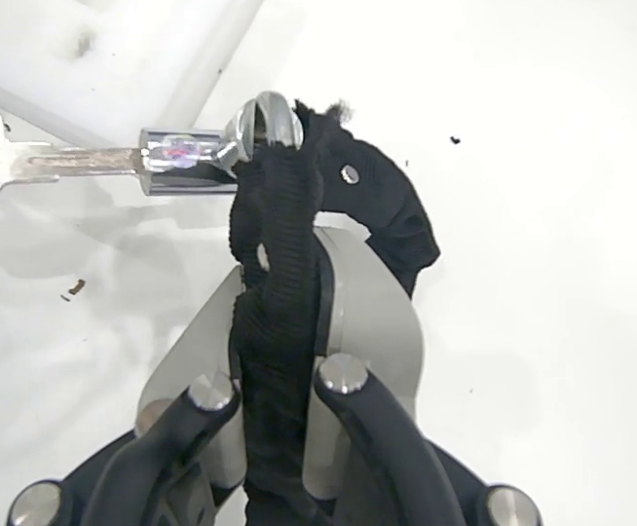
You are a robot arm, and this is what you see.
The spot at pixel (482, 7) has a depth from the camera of 25cm.
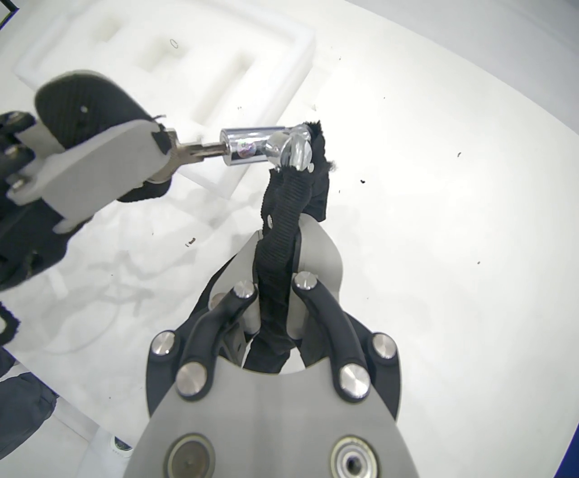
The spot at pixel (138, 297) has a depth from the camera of 22cm.
